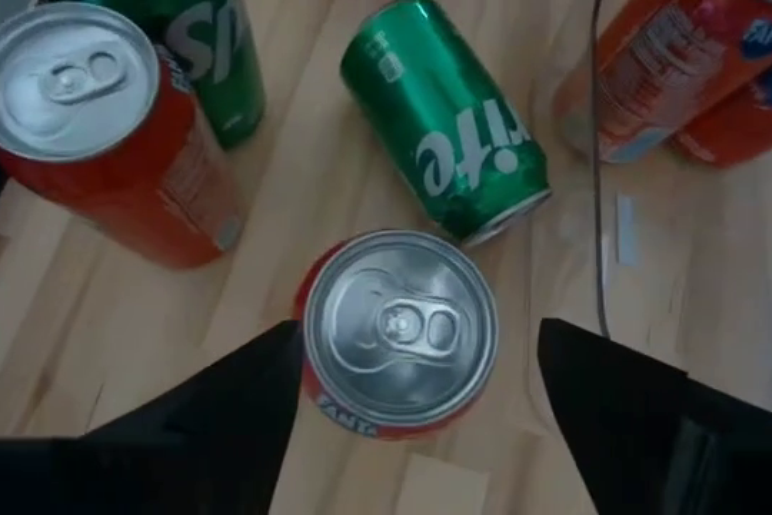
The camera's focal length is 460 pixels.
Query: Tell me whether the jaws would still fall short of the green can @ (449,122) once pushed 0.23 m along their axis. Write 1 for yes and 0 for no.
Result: 0
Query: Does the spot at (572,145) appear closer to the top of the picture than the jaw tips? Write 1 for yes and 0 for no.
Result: 1.
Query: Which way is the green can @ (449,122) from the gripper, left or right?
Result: Going by the photo, right.
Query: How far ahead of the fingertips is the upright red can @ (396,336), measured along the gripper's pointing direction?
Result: Approximately 0.015 m.
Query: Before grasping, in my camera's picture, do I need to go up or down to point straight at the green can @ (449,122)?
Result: Shift up.
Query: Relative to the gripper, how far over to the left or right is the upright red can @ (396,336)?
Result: Looks like 0.004 m left.
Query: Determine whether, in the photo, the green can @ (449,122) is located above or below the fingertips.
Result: The green can @ (449,122) appears above the fingertips in the photo.
